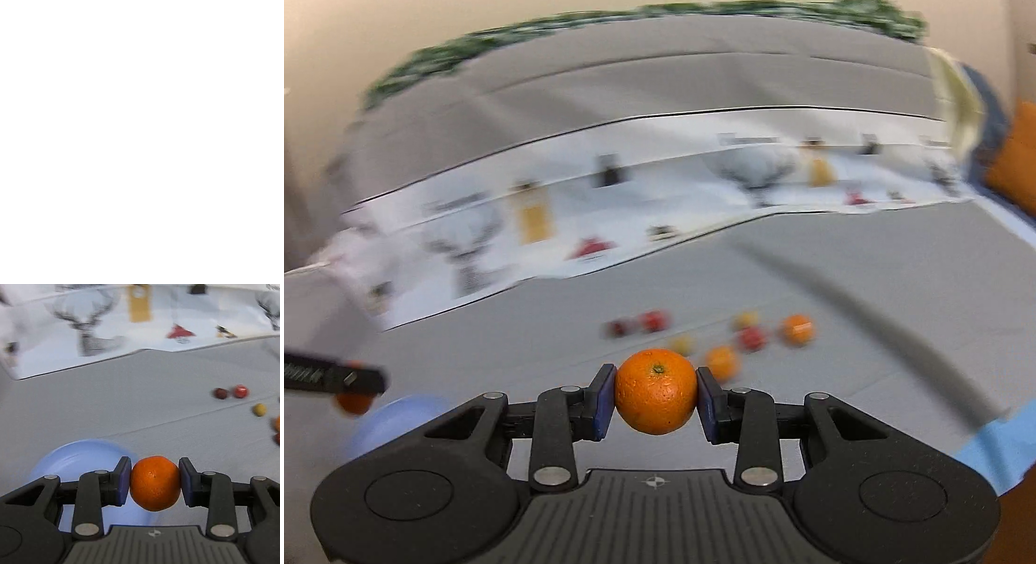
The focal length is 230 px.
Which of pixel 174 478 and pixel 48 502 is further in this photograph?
pixel 174 478

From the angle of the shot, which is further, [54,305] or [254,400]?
[54,305]

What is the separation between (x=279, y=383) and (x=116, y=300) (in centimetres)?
47.8

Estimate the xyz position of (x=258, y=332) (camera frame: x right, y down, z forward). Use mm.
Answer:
(363, -278, 604)

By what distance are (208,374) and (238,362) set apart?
0.106 meters

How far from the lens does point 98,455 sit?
1.231 feet

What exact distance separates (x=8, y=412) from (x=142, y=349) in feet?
1.139

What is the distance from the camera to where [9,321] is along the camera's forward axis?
46.8 cm

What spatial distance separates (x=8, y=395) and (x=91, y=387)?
0.616ft

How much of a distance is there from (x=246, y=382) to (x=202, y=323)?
9.50 inches

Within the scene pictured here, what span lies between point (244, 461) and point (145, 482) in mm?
316

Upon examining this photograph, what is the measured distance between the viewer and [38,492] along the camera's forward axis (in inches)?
3.49

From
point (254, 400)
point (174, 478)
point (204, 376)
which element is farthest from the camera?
point (204, 376)

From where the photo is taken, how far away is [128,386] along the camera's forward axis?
0.484 metres

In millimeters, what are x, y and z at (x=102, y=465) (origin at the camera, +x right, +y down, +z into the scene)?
(-61, 67, 368)

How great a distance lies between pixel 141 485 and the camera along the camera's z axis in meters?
0.126

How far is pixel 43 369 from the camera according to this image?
516 mm

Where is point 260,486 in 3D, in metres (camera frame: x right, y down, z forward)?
(0.050, 0.027, 0.086)

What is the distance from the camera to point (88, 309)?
0.552 m

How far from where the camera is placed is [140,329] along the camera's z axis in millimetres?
589

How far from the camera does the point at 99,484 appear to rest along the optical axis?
0.094 m

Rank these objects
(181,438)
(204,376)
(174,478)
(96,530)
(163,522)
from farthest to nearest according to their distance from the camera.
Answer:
(204,376) > (181,438) > (163,522) > (174,478) > (96,530)
